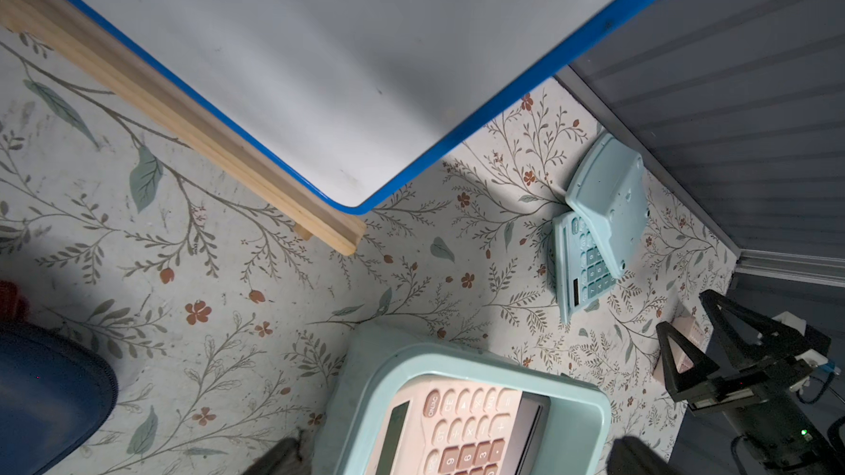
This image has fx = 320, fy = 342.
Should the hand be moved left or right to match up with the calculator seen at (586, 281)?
That's right.
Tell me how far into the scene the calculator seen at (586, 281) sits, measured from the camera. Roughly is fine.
41 cm or so.
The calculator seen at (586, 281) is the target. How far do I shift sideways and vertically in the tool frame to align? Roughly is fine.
The gripper should go 17 cm right and 11 cm down.
